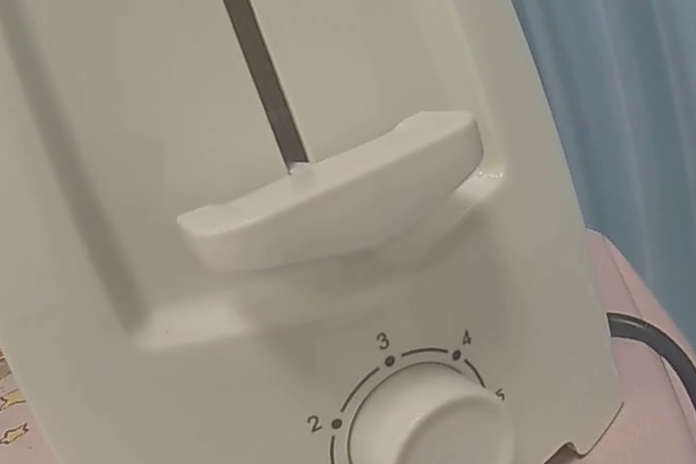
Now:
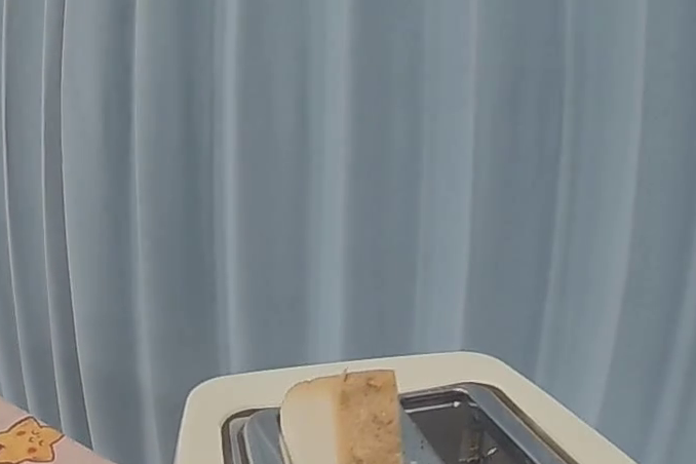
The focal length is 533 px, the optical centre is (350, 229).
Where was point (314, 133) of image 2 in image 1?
hidden
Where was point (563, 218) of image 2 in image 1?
hidden
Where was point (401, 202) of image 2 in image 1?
hidden
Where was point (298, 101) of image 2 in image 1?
hidden
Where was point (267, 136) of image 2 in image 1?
hidden
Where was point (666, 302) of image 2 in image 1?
hidden
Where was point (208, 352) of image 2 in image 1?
hidden
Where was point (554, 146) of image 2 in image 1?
out of view
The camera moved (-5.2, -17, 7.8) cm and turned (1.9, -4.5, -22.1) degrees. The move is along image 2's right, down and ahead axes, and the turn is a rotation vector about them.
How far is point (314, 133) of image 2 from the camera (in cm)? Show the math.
Match in image 1: hidden, so can't triangulate
Depth ~ 76.8 cm
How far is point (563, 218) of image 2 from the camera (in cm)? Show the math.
Match in image 1: hidden, so can't triangulate
Depth ~ 65.1 cm
